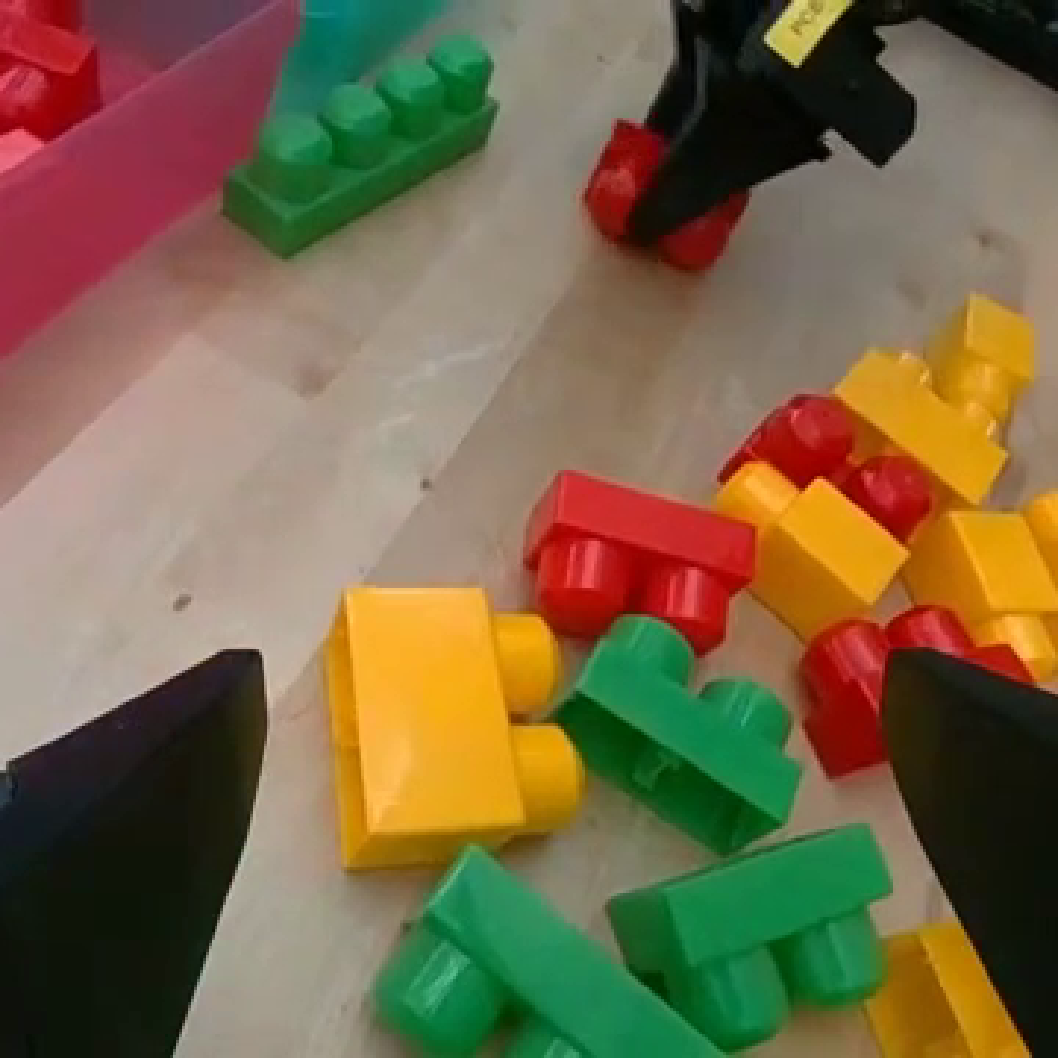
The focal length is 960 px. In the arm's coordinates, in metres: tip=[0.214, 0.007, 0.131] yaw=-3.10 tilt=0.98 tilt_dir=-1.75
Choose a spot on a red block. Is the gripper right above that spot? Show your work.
Red block: pixel (630, 553)
Going straight down, the gripper lands at: (331, 955)
Error right in the picture ≈ 0.073 m
Error up in the picture ≈ 0.108 m
Picture right, in the arm's axes = (cos(yaw), sin(yaw)) = (cos(-3.10), sin(-3.10)) = (-0.999, -0.042)
Picture up, in the arm's axes = (-sin(yaw), cos(yaw)) = (0.042, -0.999)
Move = error right × picture right + error up × picture up = 0.073 × (-0.999, -0.042) + 0.108 × (0.042, -0.999) = (-0.068, -0.111) m
New position = tip + move = (0.214, 0.007) + (-0.068, -0.111) = (0.146, -0.104) m
Length of the move = √((-0.068)² + (-0.111)²) = 0.130 m
Lined up (within 0.02 m)? 0.130 ≥ 0.02, so no
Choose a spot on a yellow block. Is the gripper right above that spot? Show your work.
Yellow block: pixel (454, 777)
Going straight down, the gripper lands at: (331, 955)
Error right in the picture ≈ 0.020 m
Error up in the picture ≈ 0.035 m
Picture right, in the arm's axes = (cos(yaw), sin(yaw)) = (cos(-3.10), sin(-3.10)) = (-0.999, -0.042)
Picture up, in the arm's axes = (-sin(yaw), cos(yaw)) = (0.042, -0.999)
Move = error right × picture right + error up × picture up = 0.020 × (-0.999, -0.042) + 0.035 × (0.042, -0.999) = (-0.019, -0.036) m
New position = tip + move = (0.214, 0.007) + (-0.019, -0.036) = (0.195, -0.029) m
Length of the move = √((-0.019)² + (-0.036)²) = 0.041 m
Lined up (within 0.02 m)? 0.041 ≥ 0.02, so no
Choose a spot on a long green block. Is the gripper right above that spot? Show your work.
Long green block: pixel (336, 163)
Going straight down, the gripper lands at: (331, 955)
Error right in the picture ≈ -0.026 m
Error up in the picture ≈ 0.262 m
Picture right, in the arm's axes = (cos(yaw), sin(yaw)) = (cos(-3.10), sin(-3.10)) = (-0.999, -0.042)
Picture up, in the arm's axes = (-sin(yaw), cos(yaw)) = (0.042, -0.999)
Move = error right × picture right + error up × picture up = -0.026 × (-0.999, -0.042) + 0.262 × (0.042, -0.999) = (0.037, -0.261) m
New position = tip + move = (0.214, 0.007) + (0.037, -0.261) = (0.251, -0.254) m
Length of the move = √(0.037² + (-0.261)²) = 0.264 m
Lined up (within 0.02 m)? 0.264 ≥ 0.02, so no
